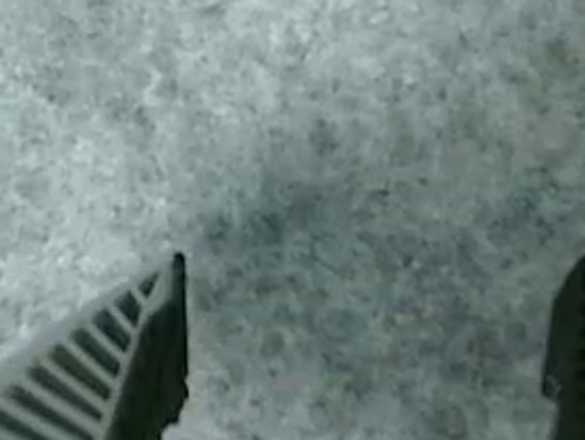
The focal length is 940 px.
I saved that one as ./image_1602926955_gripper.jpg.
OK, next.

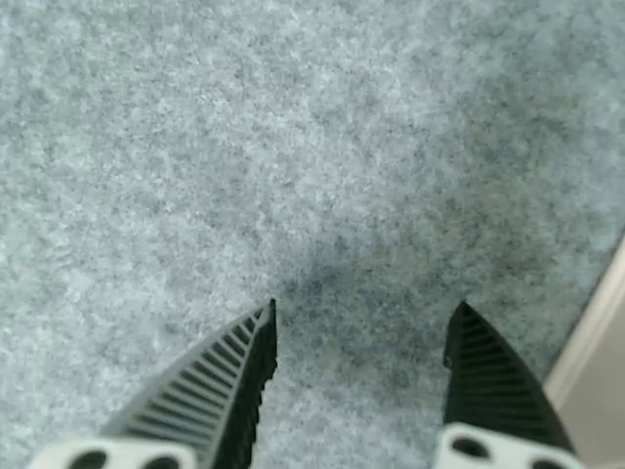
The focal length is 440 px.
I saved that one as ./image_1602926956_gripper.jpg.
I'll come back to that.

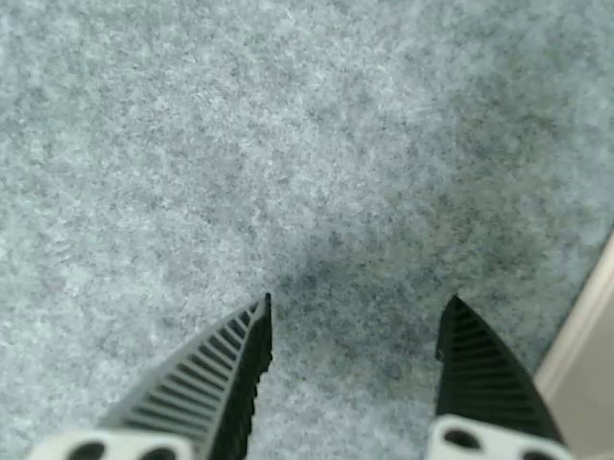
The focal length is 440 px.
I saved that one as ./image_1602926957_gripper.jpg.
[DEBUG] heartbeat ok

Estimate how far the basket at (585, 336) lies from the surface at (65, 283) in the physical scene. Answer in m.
0.172 m.
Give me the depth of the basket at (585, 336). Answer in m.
0.140 m.
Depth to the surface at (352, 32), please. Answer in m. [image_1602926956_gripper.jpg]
0.125 m.
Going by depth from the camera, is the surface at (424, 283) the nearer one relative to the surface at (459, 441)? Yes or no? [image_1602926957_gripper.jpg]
No.
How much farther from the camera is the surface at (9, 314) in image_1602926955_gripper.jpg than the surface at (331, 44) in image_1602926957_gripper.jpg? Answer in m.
0.024 m.
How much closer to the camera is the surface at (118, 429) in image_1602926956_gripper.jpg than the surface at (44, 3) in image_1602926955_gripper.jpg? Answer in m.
0.054 m.
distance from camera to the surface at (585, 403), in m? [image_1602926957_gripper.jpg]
0.147 m.
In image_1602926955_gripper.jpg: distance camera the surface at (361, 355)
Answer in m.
0.154 m.
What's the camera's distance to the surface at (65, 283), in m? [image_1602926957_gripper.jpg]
0.147 m.
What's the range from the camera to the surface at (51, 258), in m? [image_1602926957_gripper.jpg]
0.144 m.
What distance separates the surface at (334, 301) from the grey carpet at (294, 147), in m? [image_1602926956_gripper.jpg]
0.051 m.
